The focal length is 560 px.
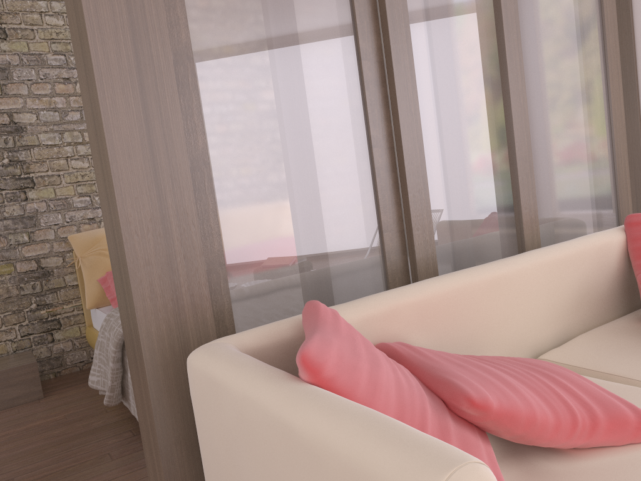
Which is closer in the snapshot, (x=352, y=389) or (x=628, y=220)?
(x=352, y=389)

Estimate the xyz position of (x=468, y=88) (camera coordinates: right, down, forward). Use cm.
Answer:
(57, -58, 213)

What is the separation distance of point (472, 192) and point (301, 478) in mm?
1529

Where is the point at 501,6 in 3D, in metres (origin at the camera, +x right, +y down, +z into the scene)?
(0.70, -0.90, 2.14)

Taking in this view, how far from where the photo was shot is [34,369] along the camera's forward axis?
3446 millimetres

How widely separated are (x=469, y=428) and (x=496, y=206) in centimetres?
128

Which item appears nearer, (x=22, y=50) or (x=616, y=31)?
(x=616, y=31)

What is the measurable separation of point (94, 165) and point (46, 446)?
6.11 ft

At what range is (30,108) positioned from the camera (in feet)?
12.5

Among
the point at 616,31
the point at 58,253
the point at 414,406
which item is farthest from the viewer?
the point at 58,253

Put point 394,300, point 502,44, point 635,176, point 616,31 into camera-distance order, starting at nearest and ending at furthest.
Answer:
point 394,300 < point 502,44 < point 616,31 < point 635,176

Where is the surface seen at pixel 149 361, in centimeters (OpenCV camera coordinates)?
(-44, 31, 142)

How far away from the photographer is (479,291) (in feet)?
5.69

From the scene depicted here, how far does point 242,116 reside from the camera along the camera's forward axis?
66.2 inches

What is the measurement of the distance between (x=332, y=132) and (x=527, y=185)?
2.91 ft

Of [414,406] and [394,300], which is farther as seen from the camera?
[394,300]

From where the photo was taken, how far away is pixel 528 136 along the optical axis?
2.23 m

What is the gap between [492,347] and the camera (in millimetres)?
1771

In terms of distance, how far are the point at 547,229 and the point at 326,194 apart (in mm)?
1050

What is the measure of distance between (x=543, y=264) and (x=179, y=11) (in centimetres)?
141

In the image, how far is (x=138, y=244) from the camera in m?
1.40

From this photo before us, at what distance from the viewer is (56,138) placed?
3.89 meters

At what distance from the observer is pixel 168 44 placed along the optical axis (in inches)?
56.6
